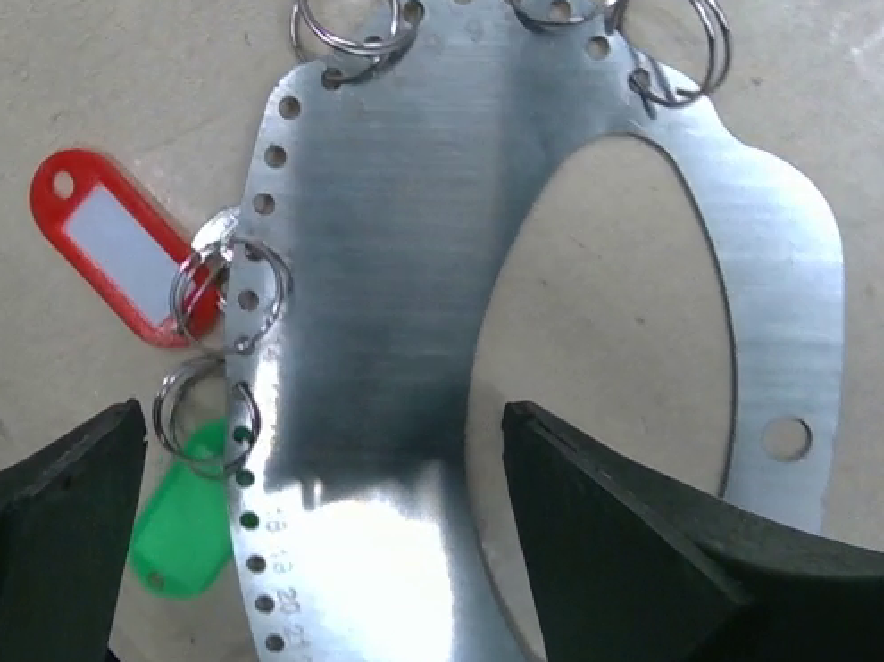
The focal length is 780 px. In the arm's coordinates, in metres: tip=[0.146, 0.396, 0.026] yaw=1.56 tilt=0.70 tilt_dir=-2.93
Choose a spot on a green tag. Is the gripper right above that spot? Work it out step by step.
Green tag: pixel (179, 537)
Going straight down, the gripper lands at: (336, 438)
Offset right in the image ≈ -0.036 m
Offset up in the image ≈ -0.025 m
Image right, in the arm's axes = (cos(yaw), sin(yaw)) = (cos(1.56), sin(1.56)) = (0.011, 1.000)
Image up, in the arm's axes = (-sin(yaw), cos(yaw)) = (-1.000, 0.011)
Move = offset right * image right + offset up * image up = -0.036 * (0.011, 1.000) + (-0.025) * (-1.000, 0.011) = (0.025, -0.036) m
Target = tip + move = (0.146, 0.396) + (0.025, -0.036) = (0.171, 0.360) m
Distance to move = sqrt(0.025^2 + (-0.036)^2) = 0.044 m
Lined up (within 0.02 m)? 0.044 >= 0.02, so no
